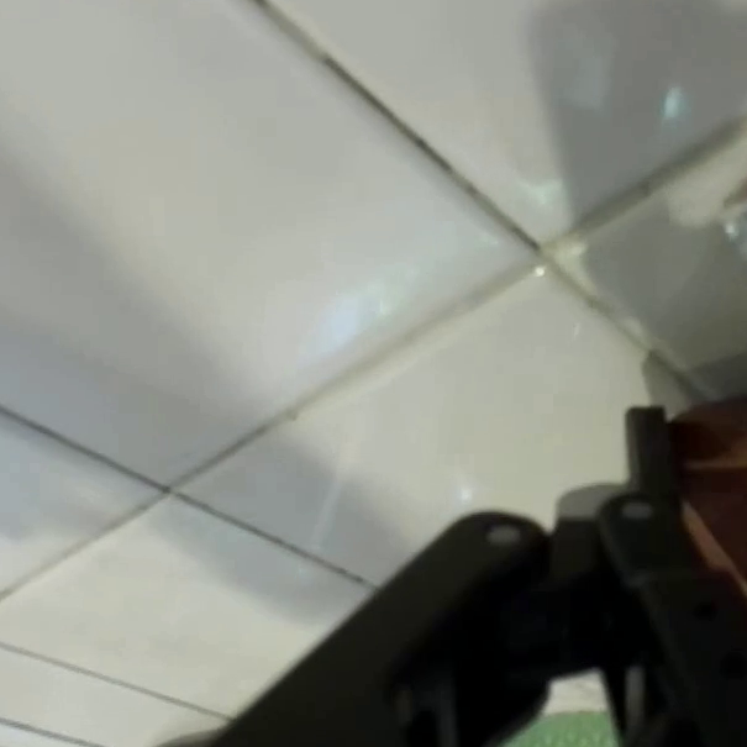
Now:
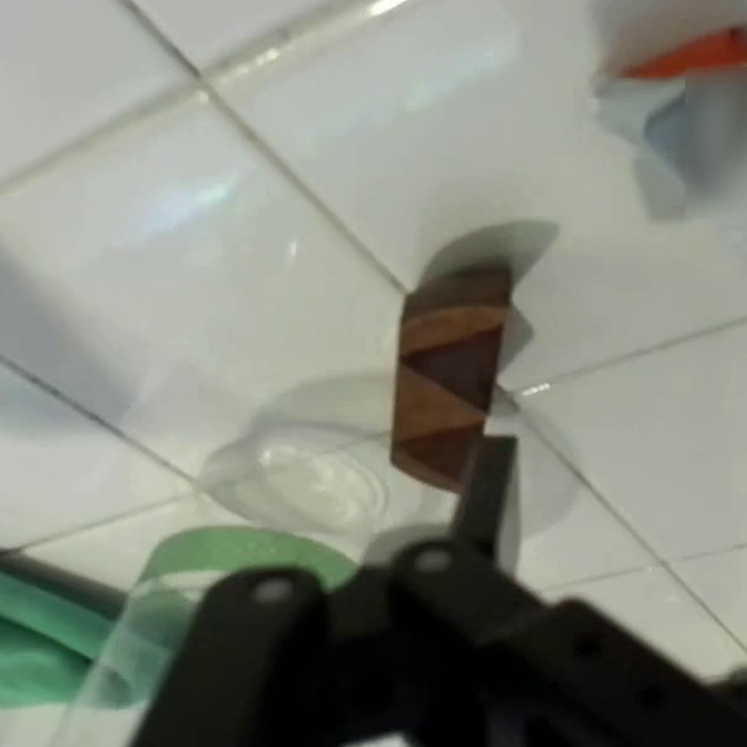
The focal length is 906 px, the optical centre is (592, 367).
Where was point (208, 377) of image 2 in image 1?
hidden
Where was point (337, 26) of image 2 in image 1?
[708, 170]
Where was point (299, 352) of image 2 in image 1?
hidden
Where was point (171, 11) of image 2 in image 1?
[516, 188]
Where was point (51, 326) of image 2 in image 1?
[359, 518]
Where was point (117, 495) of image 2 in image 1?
hidden
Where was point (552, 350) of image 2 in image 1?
out of view
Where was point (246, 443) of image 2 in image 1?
hidden
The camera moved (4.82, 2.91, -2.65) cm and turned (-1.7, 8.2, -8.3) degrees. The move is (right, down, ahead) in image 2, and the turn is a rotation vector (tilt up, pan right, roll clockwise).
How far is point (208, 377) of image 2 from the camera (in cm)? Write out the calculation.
In image 1: hidden, so can't triangulate
Estimated depth ≈ 24.3 cm
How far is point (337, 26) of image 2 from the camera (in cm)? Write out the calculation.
In image 1: (708, 170)
Lens distortion: small
With the camera's turn undone = (708, 170) rotated by (1.7, -8.2, 8.3) degrees = (607, 153)
Shift in x = 607 - 337 = 270 px
Pixels from centre = 607 - 592 = 15 px
Depth = (focal length · move right - pixels from centre · move ahead) / shift = (906 · 4.82 - 15 · (-2.65)) / 270 = (4366.92 - (-39.75)) / 270 = 4406.67 / 270 = 16.3 cm
